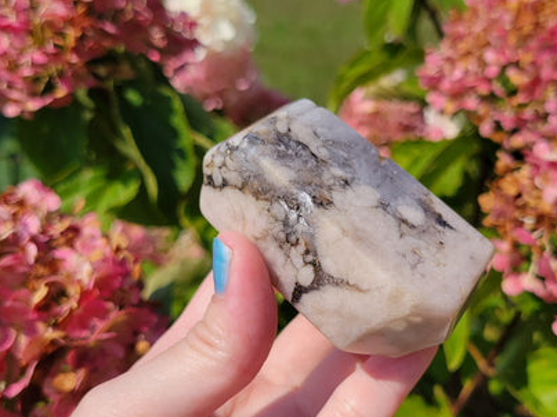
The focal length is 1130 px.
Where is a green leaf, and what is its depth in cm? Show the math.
Pixel: (159, 140)
Edges: (140, 78), (174, 217)
Size in the image = √((174 - 140)² + (217 - 78)²) = 143 px
Physical size ≈ 6.1 cm
Distance from the camera = focal length × physical size / size in the image = 1130 × 6.1 / 143 = 48.2 cm
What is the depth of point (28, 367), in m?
0.386
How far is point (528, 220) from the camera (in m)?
0.413
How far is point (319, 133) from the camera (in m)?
0.356
